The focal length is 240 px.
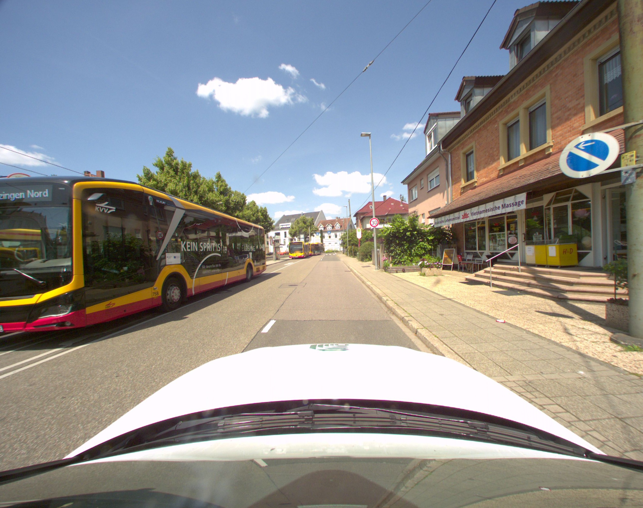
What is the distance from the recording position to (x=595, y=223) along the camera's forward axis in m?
6.75

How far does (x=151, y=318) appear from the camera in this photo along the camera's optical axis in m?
5.90

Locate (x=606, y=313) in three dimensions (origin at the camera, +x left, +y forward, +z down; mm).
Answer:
(-4592, 3943, 980)

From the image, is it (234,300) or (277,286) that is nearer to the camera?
(234,300)

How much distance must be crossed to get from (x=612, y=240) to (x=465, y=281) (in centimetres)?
394

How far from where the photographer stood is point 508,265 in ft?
28.1

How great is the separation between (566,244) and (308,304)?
25.6 ft

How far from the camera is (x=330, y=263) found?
27.3 m

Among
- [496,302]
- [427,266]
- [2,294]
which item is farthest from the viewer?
[427,266]

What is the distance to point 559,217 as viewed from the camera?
7.81m

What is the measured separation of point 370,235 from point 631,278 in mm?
38598

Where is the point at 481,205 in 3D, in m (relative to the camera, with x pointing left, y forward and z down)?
(-6.18, 9.57, -1.84)

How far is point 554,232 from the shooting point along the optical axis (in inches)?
308

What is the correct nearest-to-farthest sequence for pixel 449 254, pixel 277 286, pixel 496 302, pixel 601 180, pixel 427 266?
pixel 496 302 → pixel 601 180 → pixel 277 286 → pixel 427 266 → pixel 449 254

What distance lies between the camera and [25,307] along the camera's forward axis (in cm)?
400

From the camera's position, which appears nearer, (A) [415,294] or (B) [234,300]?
(A) [415,294]

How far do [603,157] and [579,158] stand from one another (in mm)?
241

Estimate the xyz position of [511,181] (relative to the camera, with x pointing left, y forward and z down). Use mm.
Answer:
(-6618, 8602, -2490)

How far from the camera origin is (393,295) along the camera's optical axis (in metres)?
7.54

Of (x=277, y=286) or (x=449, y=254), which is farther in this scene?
(x=449, y=254)

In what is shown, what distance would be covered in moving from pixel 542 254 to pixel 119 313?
11492mm

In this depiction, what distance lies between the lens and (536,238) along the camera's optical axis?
29.0ft

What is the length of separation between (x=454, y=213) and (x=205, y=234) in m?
11.4
